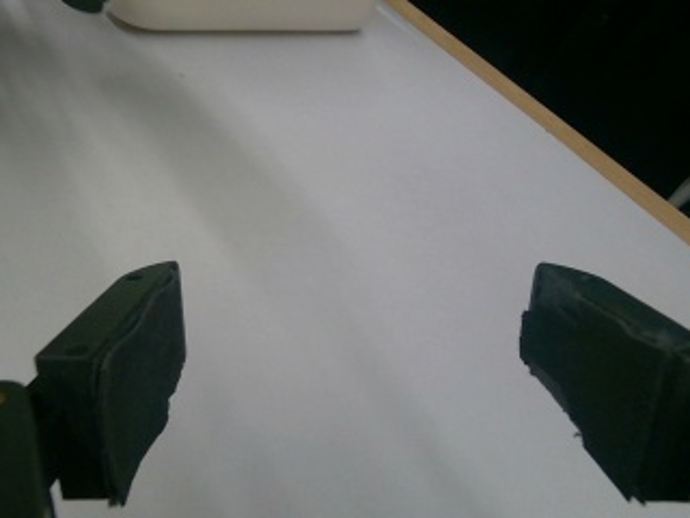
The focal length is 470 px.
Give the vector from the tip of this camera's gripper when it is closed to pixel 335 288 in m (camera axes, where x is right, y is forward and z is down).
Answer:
(-0.006, 0.119, 0.006)

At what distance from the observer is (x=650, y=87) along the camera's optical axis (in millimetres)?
1574

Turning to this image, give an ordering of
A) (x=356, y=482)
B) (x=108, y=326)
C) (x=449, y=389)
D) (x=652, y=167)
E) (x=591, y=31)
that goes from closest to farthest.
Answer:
1. (x=108, y=326)
2. (x=356, y=482)
3. (x=449, y=389)
4. (x=591, y=31)
5. (x=652, y=167)

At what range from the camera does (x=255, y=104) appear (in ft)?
1.02

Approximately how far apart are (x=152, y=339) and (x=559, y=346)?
0.07 metres

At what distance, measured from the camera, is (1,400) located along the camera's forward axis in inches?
2.28

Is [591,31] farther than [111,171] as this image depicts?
Yes

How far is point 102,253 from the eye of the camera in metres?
0.20

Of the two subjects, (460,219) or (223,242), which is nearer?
(223,242)

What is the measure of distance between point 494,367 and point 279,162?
165 mm

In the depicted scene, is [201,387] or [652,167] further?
[652,167]

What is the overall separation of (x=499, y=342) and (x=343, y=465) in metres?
0.11

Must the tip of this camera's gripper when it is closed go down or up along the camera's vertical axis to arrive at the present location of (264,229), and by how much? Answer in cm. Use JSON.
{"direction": "up", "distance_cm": 2.4}

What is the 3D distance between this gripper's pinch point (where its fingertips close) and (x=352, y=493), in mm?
97

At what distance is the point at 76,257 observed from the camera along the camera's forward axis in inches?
7.57

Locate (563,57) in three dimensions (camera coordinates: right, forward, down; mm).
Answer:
(634, 1403, -587)

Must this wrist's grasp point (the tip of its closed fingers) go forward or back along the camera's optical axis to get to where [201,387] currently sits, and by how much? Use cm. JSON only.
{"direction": "forward", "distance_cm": 6.4}

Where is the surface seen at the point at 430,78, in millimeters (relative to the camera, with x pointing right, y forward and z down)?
(76, 428, -162)

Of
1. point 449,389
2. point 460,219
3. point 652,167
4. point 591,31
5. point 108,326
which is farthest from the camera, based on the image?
point 652,167

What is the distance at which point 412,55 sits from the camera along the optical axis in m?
0.45

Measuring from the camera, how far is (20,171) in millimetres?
211

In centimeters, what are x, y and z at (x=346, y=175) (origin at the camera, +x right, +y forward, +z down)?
(0.0, 29.3, -5.2)

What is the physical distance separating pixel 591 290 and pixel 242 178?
208mm

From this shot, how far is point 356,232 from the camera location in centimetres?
26.3

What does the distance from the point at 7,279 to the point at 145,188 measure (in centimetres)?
7.7

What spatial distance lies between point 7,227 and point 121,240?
0.05 metres

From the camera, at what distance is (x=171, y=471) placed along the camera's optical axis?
6.09 inches
